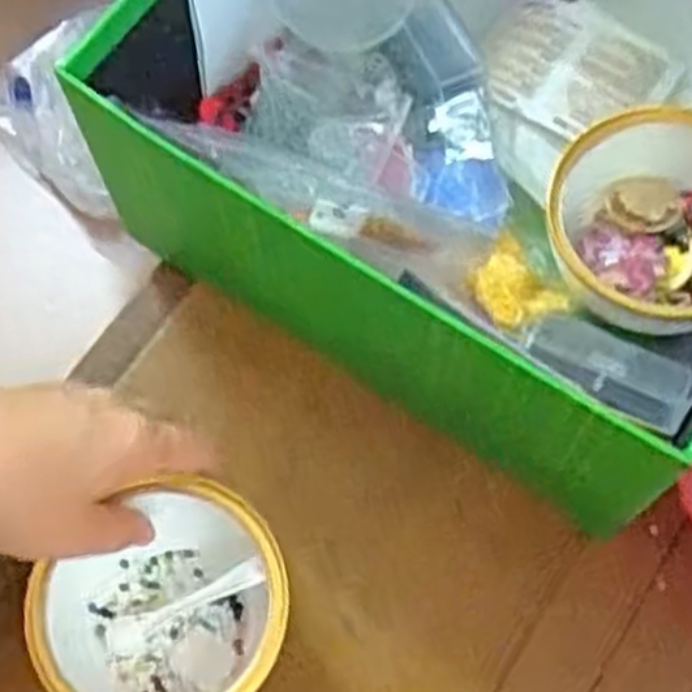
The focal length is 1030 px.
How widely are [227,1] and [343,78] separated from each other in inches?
2.50

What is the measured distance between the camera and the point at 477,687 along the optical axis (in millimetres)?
435

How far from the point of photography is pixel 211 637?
441mm

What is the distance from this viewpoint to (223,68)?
504 mm

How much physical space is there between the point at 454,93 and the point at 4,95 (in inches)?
25.00

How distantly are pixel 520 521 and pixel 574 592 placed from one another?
3.7cm

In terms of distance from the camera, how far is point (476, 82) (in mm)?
477

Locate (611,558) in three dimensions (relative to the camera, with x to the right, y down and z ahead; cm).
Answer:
(11.6, 9.3, 45.4)

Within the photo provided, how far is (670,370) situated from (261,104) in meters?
0.22

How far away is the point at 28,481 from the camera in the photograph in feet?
1.19

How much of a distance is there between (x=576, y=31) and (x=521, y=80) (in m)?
0.04

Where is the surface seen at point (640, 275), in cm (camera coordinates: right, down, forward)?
(12.9, -3.1, 45.5)

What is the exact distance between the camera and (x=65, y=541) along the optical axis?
0.38 metres

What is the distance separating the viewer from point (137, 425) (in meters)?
0.39

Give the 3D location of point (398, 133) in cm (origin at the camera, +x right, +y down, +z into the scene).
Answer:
(2.4, -9.9, 47.9)

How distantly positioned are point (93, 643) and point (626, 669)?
0.23 m

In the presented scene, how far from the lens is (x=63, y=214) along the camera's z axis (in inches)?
39.52

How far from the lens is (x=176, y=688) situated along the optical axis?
43.2 centimetres
